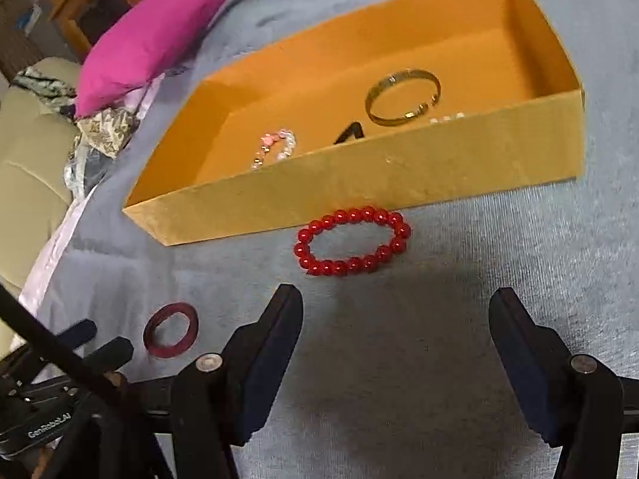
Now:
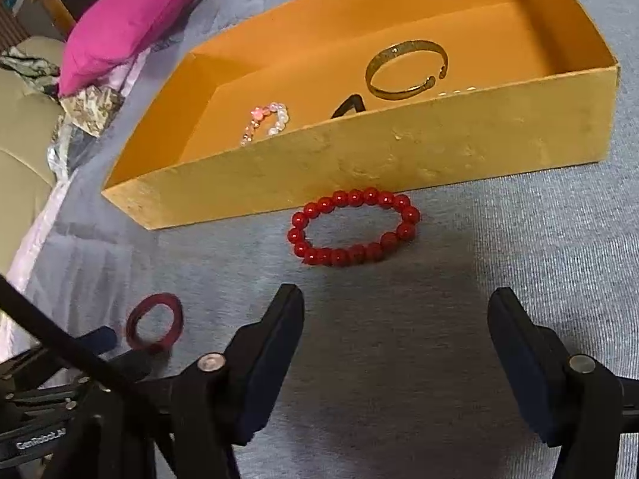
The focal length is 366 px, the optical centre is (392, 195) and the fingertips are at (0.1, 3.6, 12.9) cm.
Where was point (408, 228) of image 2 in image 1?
[400, 242]
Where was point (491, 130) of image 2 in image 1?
[474, 153]
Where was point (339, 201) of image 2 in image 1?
[340, 218]
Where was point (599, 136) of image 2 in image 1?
[572, 155]
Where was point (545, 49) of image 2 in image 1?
[530, 74]
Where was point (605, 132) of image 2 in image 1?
[578, 151]
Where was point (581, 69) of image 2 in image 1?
[550, 94]
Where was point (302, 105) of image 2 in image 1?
[308, 131]
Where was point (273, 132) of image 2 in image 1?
[281, 156]
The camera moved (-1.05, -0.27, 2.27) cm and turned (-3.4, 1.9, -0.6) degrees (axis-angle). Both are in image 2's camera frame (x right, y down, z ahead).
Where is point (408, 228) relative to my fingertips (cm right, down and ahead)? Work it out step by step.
Match in image 1: (400, 242)
Lens distortion: small
Corrected for the turn = (400, 242) rotated by (3.4, -1.9, 0.6) degrees = (387, 220)
Shift in x = 387 - 408 = -21 px
Pixels from centre = 387 - 392 = -5 px
Depth = (focal length × move right - pixels from centre × move ahead) / shift = (366 × (-1.05) - (-5) × 2.27) / (-21) = (-384.3 - (-11.35)) / (-21) = -372.95 / (-21) = 17.8 cm
Right of the camera = (x - centre x) × depth / focal length = (408 - 392) × 17.8 / 366 = 0.8 cm
Down from the camera = (y - centre y) × depth / focal length = (228 - 195) × 17.8 / 366 = 1.6 cm
Offset = (right, down, depth) - fingertips = (0.8, 1.6, 17.8) - (0.1, 3.6, 12.9) = (0.7, -2.0, 4.9) cm
If I closed now, would that point be between the fingertips? no
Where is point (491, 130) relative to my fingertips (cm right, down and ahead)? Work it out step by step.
Match in image 1: (474, 153)
Lens distortion: too large to triangulate
Depth ≈ 15.8 cm
Right of the camera ≈ 4.5 cm
Down from the camera ≈ -2.9 cm
Offset = (right, down, depth) - fingertips = (4.5, -2.9, 15.8) - (0.1, 3.6, 12.9) = (4.4, -6.5, 2.9) cm
If I closed now, would that point be between the fingertips? no
